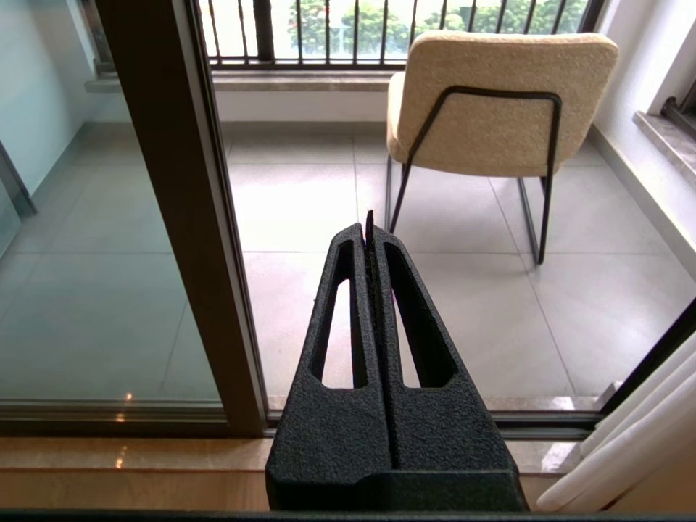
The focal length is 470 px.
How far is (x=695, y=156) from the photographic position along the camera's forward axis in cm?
164.4

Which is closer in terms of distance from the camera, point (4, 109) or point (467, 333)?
point (4, 109)

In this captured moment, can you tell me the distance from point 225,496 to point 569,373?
3.192 feet

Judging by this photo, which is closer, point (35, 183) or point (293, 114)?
point (35, 183)

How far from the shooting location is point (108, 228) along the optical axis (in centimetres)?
65.3

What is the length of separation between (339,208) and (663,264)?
46.38 inches

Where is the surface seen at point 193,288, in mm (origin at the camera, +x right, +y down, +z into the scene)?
(-234, 42, 703)

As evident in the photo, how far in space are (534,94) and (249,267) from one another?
1.038 metres

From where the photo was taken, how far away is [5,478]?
3.325 feet

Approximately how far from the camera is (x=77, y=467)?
3.393ft

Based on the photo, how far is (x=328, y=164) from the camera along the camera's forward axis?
2.122 metres

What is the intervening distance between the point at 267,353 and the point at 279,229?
1.853 feet

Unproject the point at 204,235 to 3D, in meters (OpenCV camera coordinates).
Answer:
(-0.193, -0.033, 0.626)

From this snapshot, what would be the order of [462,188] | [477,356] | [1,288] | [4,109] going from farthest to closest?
[462,188]
[477,356]
[1,288]
[4,109]

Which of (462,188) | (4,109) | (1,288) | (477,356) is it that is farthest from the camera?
(462,188)

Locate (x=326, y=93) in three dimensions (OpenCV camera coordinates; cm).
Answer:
(-10.3, -77.0, 219.3)

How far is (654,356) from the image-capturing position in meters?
1.009

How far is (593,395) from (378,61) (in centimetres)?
169.8

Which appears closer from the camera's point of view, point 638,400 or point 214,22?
point 638,400

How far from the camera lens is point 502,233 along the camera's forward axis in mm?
1810

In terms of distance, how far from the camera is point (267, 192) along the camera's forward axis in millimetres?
1970

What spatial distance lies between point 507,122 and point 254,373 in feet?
3.063

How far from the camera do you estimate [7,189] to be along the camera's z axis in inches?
23.94
